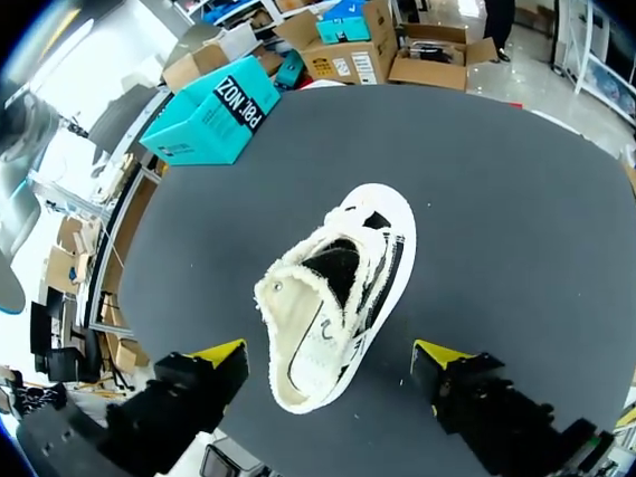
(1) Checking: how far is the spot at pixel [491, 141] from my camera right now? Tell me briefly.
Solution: About 0.266m from the camera.
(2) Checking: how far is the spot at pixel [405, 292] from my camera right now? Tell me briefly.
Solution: About 0.241m from the camera.
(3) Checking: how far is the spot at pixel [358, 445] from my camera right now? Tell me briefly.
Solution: About 0.186m from the camera.
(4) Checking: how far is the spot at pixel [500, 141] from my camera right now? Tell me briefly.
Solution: About 0.260m from the camera.
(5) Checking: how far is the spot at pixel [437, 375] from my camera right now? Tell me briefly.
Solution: About 0.068m from the camera.
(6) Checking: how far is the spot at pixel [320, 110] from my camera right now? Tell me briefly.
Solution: About 0.427m from the camera.
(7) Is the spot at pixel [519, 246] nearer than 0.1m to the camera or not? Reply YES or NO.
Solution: NO
